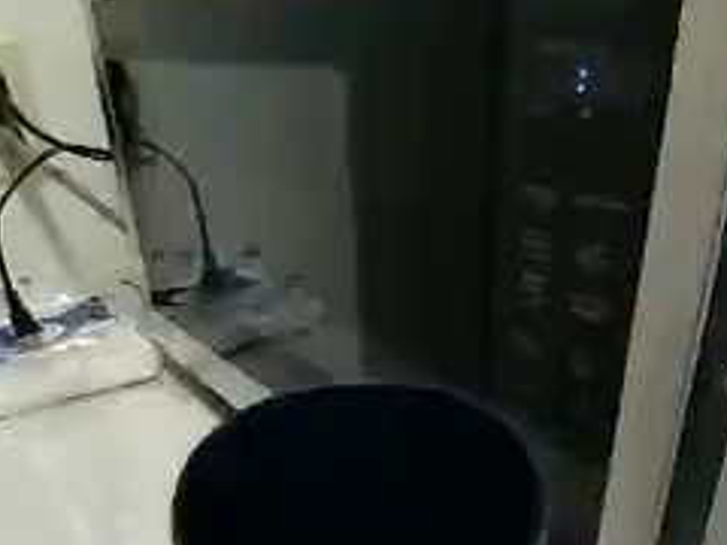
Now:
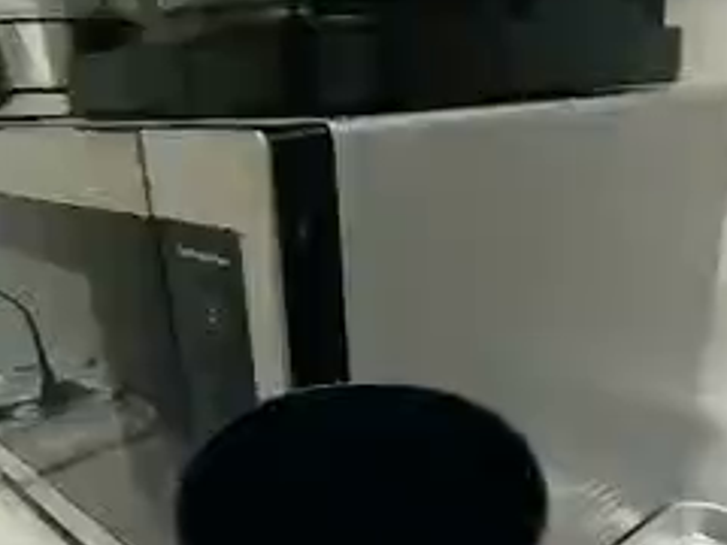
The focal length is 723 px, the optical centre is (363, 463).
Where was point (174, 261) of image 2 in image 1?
[525, 3]
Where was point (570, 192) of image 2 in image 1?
out of view
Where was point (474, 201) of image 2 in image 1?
out of view
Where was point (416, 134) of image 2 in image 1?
out of view
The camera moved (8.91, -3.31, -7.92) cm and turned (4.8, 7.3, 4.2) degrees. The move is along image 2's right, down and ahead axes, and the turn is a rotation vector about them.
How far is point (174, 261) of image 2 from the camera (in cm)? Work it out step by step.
In image 1: (525, 3)
Lens distortion: small
Corrected for the turn = (525, 3) rotated by (-4.8, -7.3, -4.2) degrees = (396, 84)
Parallax in x = 396 - 174 = 222 px
Pixels from centre = 396 - 363 = 33 px
Depth = (focal length * move right - pixels from centre * move ahead) / parallax = (723 * 8.91 - 33 * (-7.92)) / 222 = (6441.93 - (-261.36)) / 222 = 6703.29 / 222 = 30.2 cm
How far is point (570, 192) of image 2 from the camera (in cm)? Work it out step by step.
In image 1: out of view, so can't triangulate
Depth: about 35.0 cm
